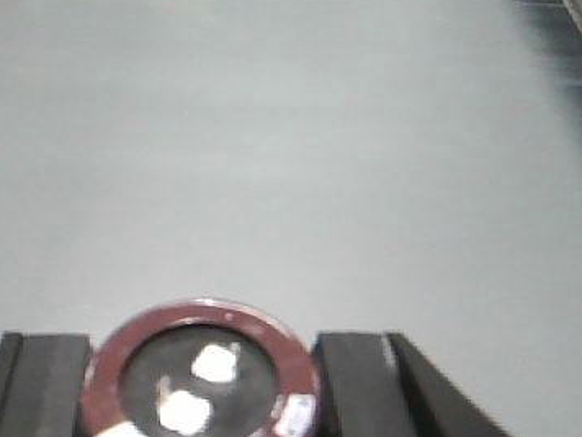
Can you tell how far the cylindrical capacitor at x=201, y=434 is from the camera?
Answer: The distance between the lens and the cylindrical capacitor at x=201, y=434 is 10.6 centimeters.
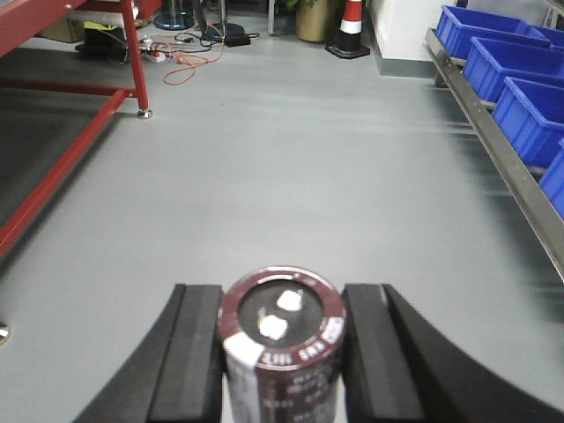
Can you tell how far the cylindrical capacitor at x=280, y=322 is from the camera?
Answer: The distance between the lens and the cylindrical capacitor at x=280, y=322 is 10.5 centimeters.
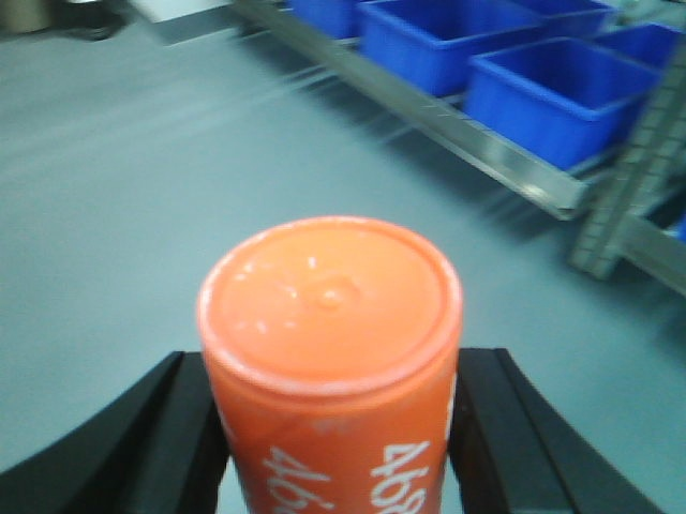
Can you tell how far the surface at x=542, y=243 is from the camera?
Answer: The distance between the lens and the surface at x=542, y=243 is 160.9 centimeters.
